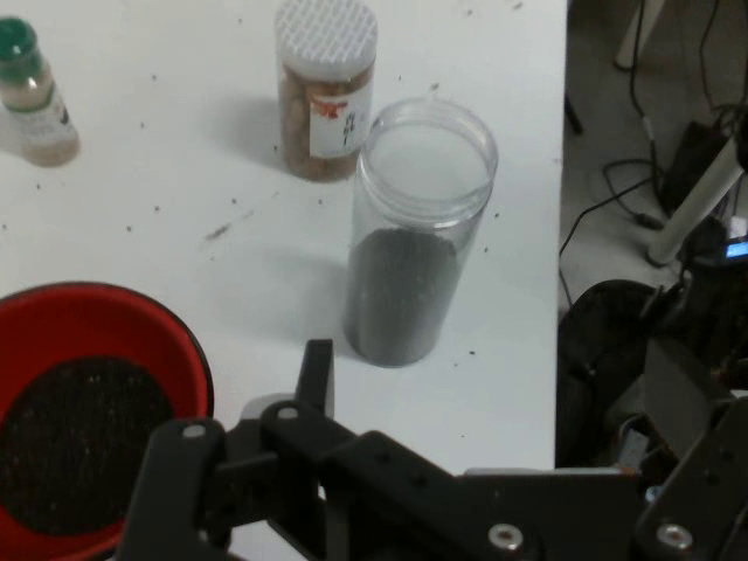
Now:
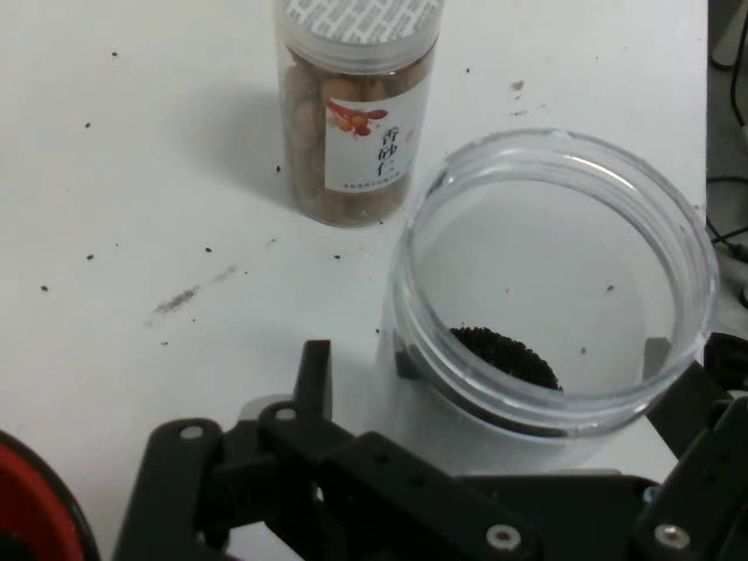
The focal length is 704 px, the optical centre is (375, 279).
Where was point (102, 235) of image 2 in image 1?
[162, 195]
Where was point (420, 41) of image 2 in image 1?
[364, 60]
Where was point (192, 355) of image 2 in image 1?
[230, 266]
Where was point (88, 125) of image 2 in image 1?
[143, 124]
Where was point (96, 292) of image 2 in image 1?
[163, 230]
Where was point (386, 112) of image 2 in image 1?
[347, 103]
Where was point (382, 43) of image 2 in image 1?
[343, 62]
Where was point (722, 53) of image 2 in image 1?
[624, 57]
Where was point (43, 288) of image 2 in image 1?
[128, 228]
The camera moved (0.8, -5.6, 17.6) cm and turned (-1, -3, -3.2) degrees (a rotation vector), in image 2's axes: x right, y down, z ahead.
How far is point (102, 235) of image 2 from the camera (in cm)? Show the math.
In image 1: (162, 195)
Lens distortion: small
With the camera's turn undone = (162, 195) rotated by (1, 3, 3.2) degrees = (206, 173)
Shift in x = 206 - 102 = 104 px
Pixels from centre = 206 - 375 = -169 px
Depth = (focal length * move right - pixels from centre * move ahead) / shift = (704 * 0.8 - (-169) * 17.6) / 104 = (563.2 - (-2974.4)) / 104 = 3537.6 / 104 = 34.0 cm
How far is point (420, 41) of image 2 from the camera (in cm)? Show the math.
In image 1: (364, 60)
Lens distortion: small
With the camera's turn undone = (364, 60) rotated by (1, 3, 3.2) degrees = (414, 47)
Shift in x = 414 - 420 = -6 px, too small to triangulate
Estimated depth: about 25.4 cm
